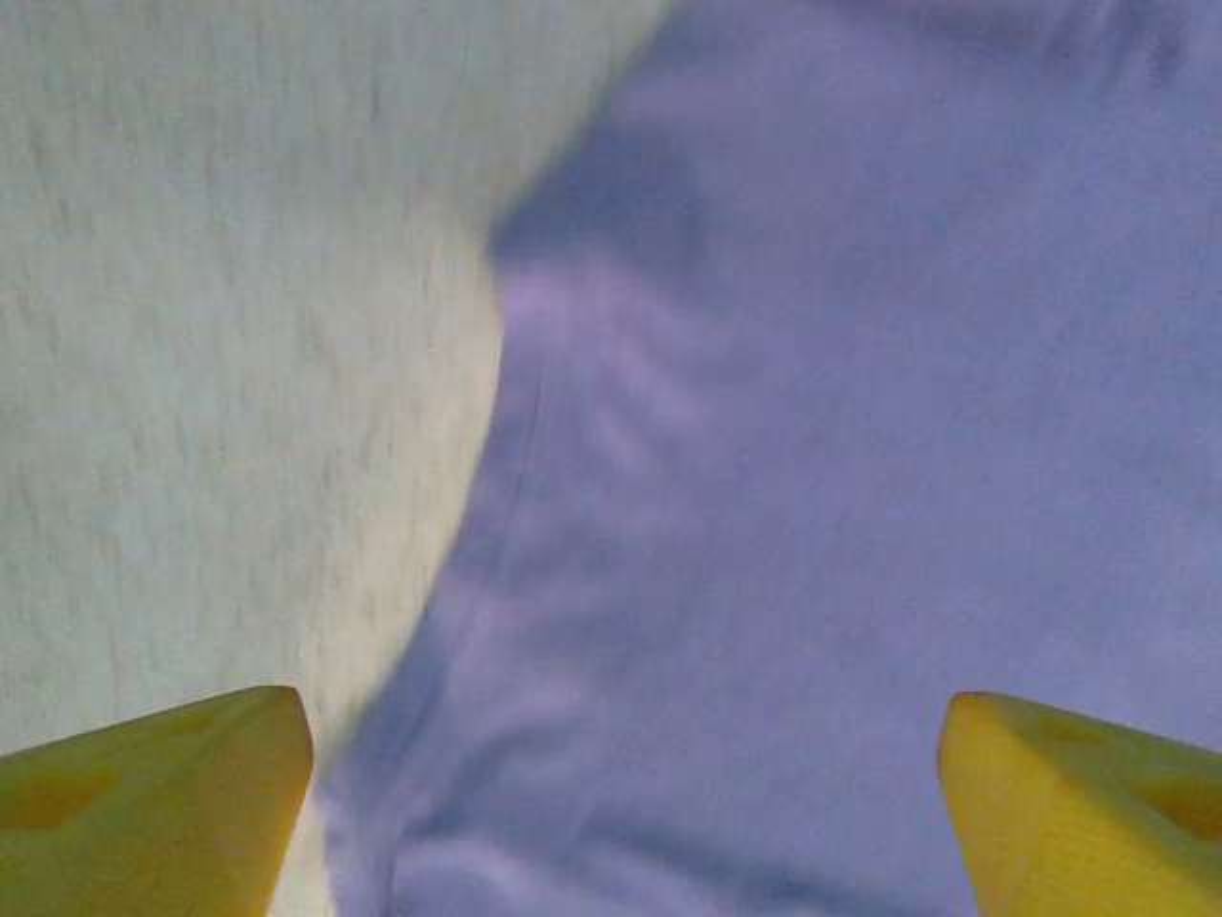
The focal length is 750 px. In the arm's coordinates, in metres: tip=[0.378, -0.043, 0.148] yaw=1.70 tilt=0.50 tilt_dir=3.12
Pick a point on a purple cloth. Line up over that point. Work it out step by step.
Purple cloth: pixel (854, 440)
Going straight down, the gripper lands at: (587, 579)
Error right in the image ≈ 0.084 m
Error up in the image ≈ 0.044 m
Image right, in the arm's axes = (cos(yaw), sin(yaw)) = (cos(1.70), sin(1.70)) = (-0.129, 0.992)
Image up, in the arm's axes = (-sin(yaw), cos(yaw)) = (-0.992, -0.129)
Move = error right × image right + error up × image up = 0.084 × (-0.129, 0.992) + 0.044 × (-0.992, -0.129) = (-0.054, 0.078) m
Target = tip + move = (0.378, -0.043) + (-0.054, 0.078) = (0.324, 0.035) m
Length of the move = √((-0.054)² + 0.078²) = 0.095 m
Lined up already (within 0.02 m)? 0.095 ≥ 0.02, so no
